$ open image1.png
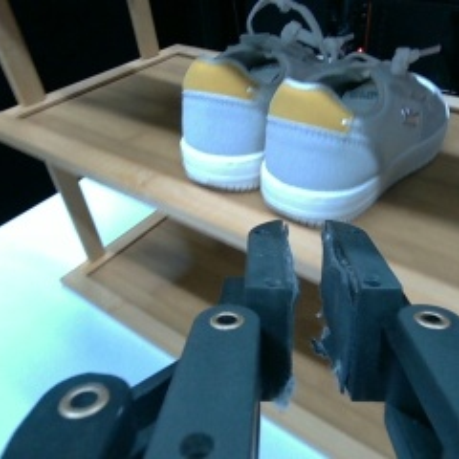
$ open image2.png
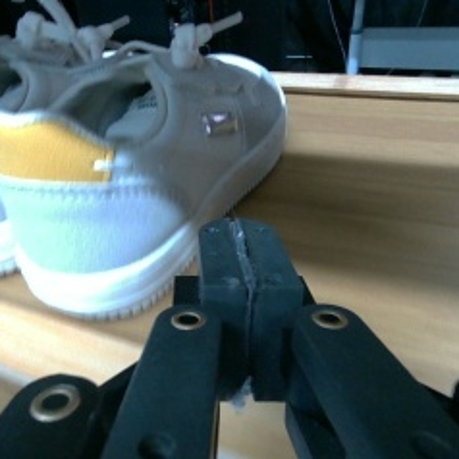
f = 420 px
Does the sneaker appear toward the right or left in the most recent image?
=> left
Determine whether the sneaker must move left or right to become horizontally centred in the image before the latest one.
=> left
